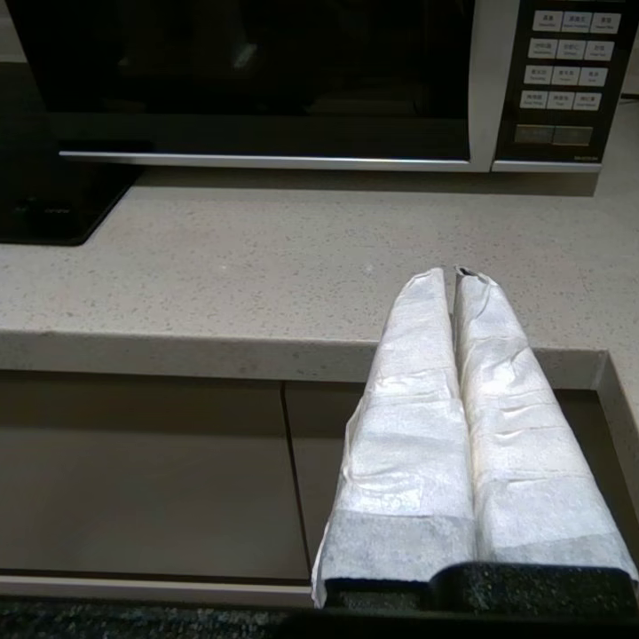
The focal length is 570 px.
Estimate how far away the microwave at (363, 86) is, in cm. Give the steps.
Real size ≈ 47.8 cm
Edge pixels: (37, 86), (621, 86)
Apparent size = 621 − 37 = 584 px
Depth = focal length × real size / apparent size = 570 × 47.8 / 584 = 46.7 cm
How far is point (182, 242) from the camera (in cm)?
46.7
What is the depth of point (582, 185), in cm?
55.1
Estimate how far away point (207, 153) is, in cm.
49.7
